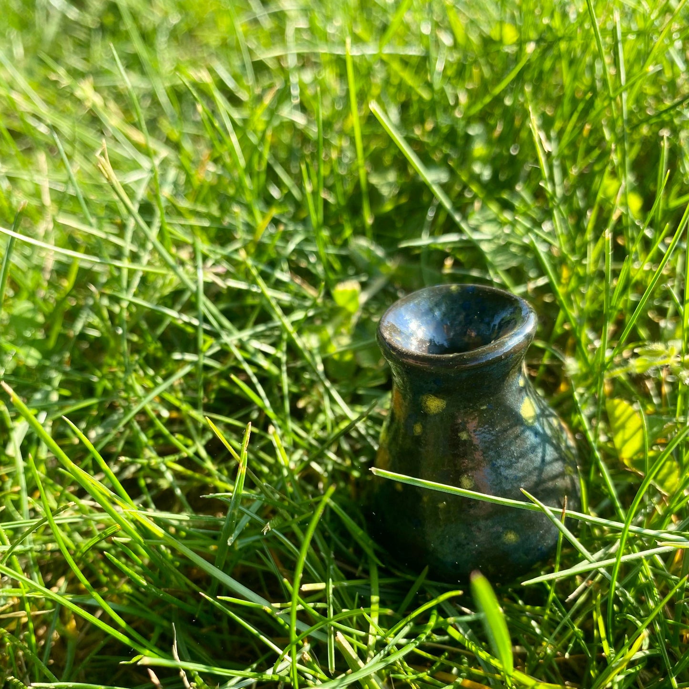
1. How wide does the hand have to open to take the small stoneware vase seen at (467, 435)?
3.7 centimeters
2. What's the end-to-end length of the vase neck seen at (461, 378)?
2.4 centimeters
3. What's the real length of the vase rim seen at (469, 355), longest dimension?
3.0 centimeters
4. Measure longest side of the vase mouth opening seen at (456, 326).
3.2 centimeters
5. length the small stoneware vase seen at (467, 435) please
5.6 centimeters
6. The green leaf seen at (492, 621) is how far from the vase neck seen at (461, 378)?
5.3 centimeters
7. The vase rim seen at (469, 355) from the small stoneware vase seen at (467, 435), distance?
1.9 centimeters
